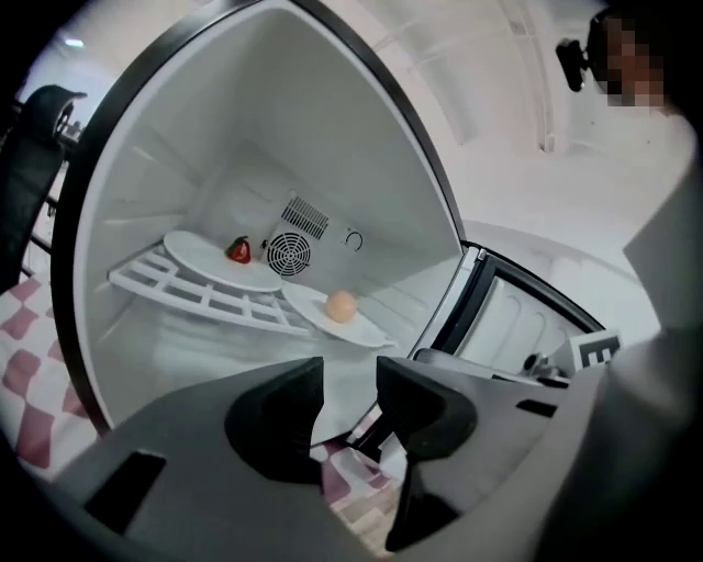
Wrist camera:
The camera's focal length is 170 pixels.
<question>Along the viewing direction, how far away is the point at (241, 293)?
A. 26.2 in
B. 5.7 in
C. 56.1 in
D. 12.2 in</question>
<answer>B.</answer>
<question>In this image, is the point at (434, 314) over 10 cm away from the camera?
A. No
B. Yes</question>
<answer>B.</answer>
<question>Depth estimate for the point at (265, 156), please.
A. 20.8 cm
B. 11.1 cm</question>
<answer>A.</answer>
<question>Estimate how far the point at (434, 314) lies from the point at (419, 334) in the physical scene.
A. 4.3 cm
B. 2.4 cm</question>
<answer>A.</answer>
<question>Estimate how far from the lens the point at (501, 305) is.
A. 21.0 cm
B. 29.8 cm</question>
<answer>A.</answer>
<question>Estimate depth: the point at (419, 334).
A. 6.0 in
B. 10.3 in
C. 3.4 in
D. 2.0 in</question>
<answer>B.</answer>
